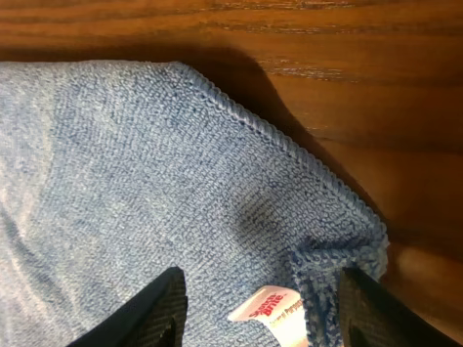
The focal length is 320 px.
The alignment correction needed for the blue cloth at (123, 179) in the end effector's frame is 53 mm to the left and 18 mm up.
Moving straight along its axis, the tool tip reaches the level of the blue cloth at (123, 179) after 40 mm.
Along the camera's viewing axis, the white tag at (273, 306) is 104 mm out.
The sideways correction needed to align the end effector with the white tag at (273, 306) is 5 mm to the right.
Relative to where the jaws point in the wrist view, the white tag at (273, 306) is 12 mm down.
